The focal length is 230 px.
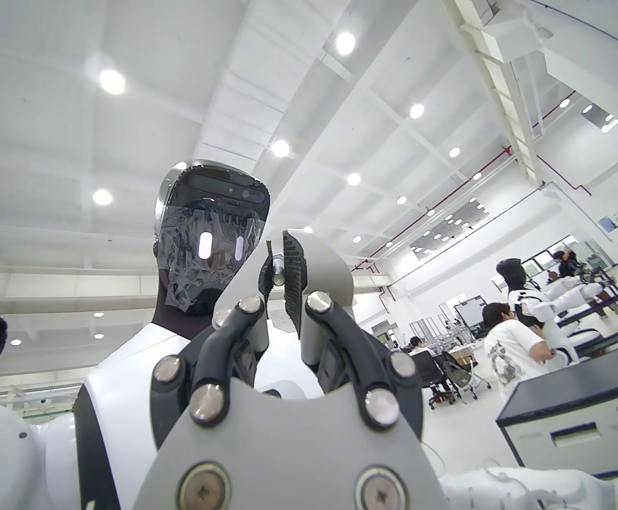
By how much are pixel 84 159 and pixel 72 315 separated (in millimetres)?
2537

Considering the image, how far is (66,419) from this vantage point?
0.700ft

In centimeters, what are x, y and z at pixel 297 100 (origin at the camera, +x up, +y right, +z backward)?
(184.9, 0.6, -277.2)

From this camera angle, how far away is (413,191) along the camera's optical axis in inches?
192.28

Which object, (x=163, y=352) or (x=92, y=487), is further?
(x=163, y=352)

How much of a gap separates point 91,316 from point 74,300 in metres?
0.531

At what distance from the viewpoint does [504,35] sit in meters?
2.298

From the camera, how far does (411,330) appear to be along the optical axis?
19.236ft

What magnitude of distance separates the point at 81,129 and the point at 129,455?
3.286m

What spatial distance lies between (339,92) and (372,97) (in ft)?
1.701

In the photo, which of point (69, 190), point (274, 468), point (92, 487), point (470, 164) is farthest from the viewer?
point (470, 164)

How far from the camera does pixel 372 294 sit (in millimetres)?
6461

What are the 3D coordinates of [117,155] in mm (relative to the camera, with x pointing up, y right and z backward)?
(1104, -2064, -2591)

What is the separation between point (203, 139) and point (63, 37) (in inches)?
54.41

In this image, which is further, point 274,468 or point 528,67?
point 528,67

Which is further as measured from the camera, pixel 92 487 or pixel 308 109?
pixel 308 109

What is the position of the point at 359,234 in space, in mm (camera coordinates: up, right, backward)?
(384, 1502, -5572)

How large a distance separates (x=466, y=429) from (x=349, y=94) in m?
4.438

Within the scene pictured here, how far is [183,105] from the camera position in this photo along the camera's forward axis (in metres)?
2.404

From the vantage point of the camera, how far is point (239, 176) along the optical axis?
1.074 ft

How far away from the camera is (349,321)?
0.081 meters

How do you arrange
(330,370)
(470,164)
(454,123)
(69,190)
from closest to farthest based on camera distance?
1. (330,370)
2. (69,190)
3. (454,123)
4. (470,164)

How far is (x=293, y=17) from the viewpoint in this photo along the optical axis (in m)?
2.005
